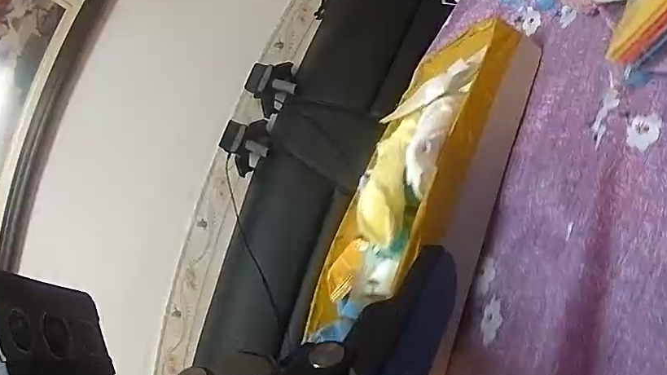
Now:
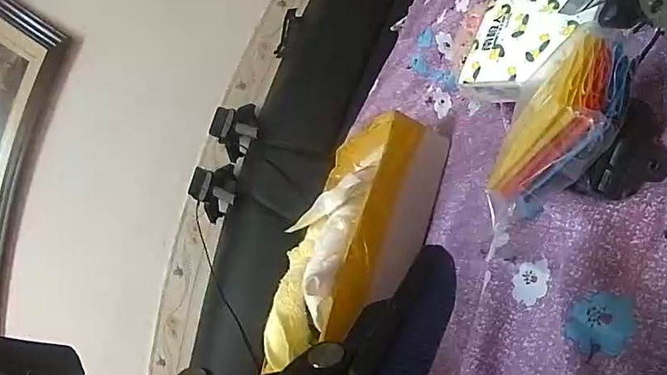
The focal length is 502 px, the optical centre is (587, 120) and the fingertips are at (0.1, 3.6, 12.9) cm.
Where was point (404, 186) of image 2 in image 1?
[503, 80]
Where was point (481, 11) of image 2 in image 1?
out of view
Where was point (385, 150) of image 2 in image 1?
[489, 48]
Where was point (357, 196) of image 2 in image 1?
[462, 85]
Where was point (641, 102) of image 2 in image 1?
out of view
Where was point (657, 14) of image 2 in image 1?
out of view
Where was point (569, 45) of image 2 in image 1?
out of view
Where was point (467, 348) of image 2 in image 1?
[579, 197]
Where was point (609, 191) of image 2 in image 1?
out of view
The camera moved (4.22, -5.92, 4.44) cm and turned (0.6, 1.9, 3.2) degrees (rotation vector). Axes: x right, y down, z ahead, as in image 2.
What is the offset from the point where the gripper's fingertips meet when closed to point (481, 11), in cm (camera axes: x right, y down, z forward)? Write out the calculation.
Match in image 1: out of view, so can't triangulate
Estimated depth ~ 27.8 cm
Right of the camera ~ -6.1 cm
Down from the camera ~ -6.3 cm
Offset = (right, down, depth) - fingertips = (-6.1, -6.3, 27.8) - (0.1, 3.6, 12.9) = (-6.2, -9.9, 14.9) cm
Is that point where the fingertips would close? no
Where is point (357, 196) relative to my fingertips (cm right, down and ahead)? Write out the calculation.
Match in image 1: (462, 85)
Lens distortion: too large to triangulate
Estimated depth ~ 27.0 cm
Right of the camera ~ -13.5 cm
Down from the camera ~ 4.5 cm
Offset = (right, down, depth) - fingertips = (-13.5, 4.5, 27.0) - (0.1, 3.6, 12.9) = (-13.6, 0.9, 14.1) cm
Is that point where the fingertips would close? no
